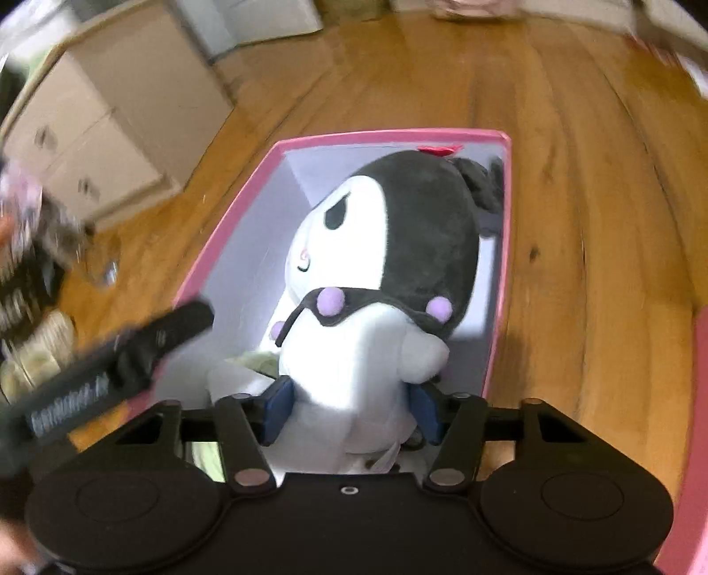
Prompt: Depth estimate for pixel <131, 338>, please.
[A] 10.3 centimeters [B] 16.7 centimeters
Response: A

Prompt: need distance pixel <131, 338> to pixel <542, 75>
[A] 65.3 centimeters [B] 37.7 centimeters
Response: A

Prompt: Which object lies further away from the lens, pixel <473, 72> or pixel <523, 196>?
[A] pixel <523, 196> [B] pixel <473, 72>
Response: B

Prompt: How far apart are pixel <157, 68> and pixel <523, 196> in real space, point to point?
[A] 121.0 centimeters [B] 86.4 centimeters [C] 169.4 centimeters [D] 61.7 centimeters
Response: D

